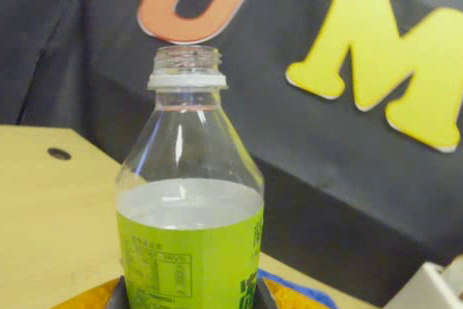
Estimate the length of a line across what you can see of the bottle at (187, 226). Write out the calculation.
True size: about 5.2 cm
Endpoints: (118, 226), (261, 226)
Size in the image = 261 - 118 = 143 px
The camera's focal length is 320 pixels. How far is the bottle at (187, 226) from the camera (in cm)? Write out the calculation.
Depth = focal length * true size / size in the image = 320 * 5.2 / 143 = 11.6 cm
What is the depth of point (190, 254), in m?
0.101
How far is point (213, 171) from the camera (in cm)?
10.9
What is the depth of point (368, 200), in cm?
48.3
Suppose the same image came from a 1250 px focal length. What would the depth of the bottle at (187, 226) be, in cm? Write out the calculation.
Depth = focal length * true size / size in the image = 1250 * 5.2 / 143 = 45.5 cm
